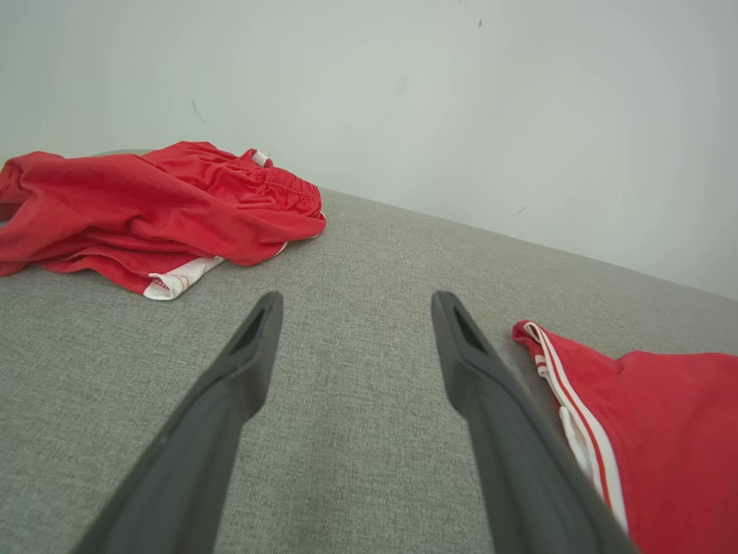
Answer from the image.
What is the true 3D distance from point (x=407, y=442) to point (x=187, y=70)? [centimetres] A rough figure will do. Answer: 60 cm
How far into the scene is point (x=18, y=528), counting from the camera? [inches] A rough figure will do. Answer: 5 in
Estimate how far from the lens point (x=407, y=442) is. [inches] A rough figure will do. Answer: 8 in
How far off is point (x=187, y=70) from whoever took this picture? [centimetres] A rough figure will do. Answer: 53 cm
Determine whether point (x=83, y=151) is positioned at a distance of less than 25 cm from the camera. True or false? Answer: false
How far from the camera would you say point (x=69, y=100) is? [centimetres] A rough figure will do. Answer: 55 cm
